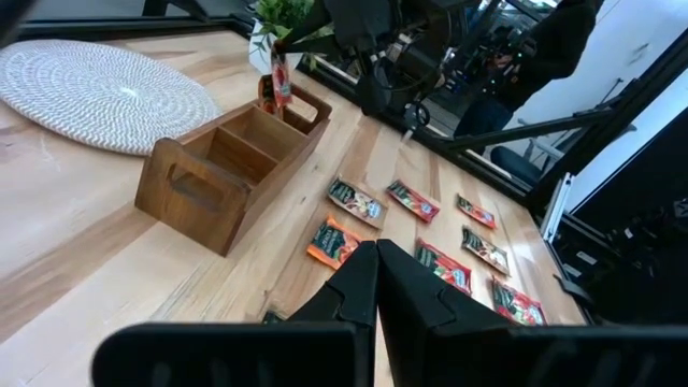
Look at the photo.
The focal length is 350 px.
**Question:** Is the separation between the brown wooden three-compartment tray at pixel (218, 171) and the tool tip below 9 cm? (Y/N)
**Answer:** N

